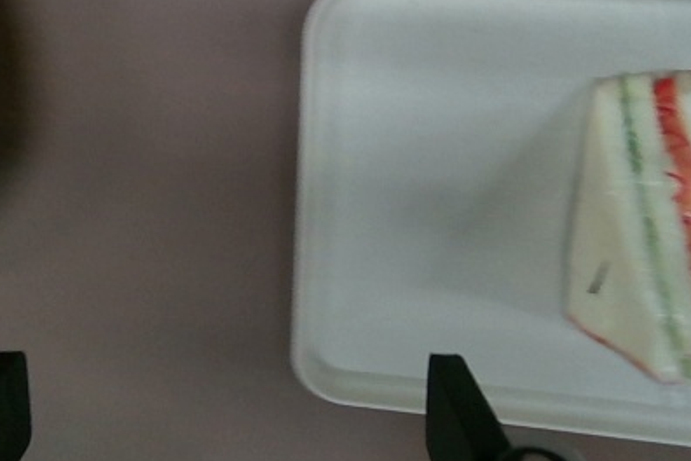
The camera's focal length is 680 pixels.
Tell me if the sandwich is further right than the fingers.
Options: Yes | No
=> Yes
